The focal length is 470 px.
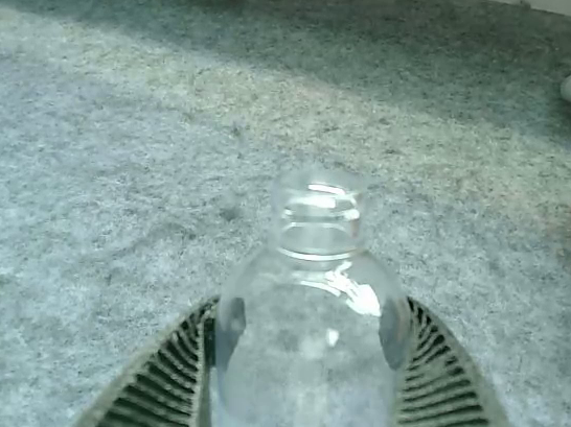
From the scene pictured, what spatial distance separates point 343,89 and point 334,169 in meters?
0.075

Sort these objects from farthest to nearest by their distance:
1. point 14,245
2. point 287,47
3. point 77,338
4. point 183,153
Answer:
point 287,47
point 183,153
point 14,245
point 77,338

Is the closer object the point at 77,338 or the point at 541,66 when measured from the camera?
the point at 77,338

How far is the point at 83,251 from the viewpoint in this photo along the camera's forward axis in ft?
0.766

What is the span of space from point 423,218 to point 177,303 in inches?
5.07

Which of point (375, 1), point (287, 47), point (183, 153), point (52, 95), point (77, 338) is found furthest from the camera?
point (375, 1)

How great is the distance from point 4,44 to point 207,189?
0.712 feet

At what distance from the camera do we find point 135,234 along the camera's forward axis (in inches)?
9.43

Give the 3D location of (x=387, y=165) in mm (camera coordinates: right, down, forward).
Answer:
(58, -28, 267)

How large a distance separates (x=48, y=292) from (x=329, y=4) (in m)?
0.300

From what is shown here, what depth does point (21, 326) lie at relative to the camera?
0.209 metres

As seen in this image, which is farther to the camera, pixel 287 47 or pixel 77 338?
pixel 287 47

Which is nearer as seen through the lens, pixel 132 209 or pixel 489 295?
pixel 489 295

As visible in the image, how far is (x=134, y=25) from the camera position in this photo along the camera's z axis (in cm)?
36.7

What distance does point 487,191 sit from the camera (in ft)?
0.829

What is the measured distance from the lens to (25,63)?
33.6cm

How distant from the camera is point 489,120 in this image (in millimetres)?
290

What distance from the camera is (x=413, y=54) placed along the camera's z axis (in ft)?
1.104

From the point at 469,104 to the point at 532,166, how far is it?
0.061 m

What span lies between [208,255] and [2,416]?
102mm

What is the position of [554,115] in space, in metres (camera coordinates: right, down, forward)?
(0.170, -0.062, 0.292)

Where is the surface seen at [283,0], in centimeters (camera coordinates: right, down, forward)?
(-0.1, -17.5, 38.8)

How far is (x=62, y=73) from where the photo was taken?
328mm
